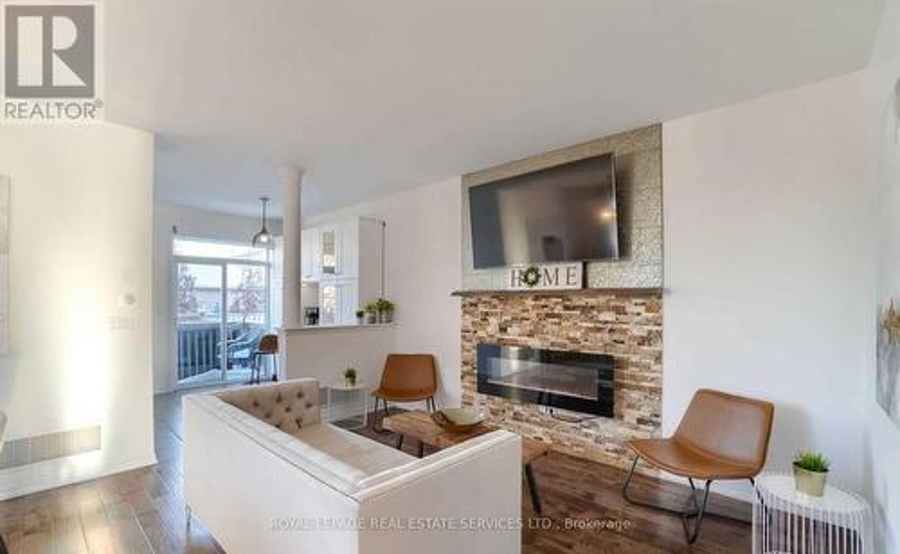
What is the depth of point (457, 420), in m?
2.82
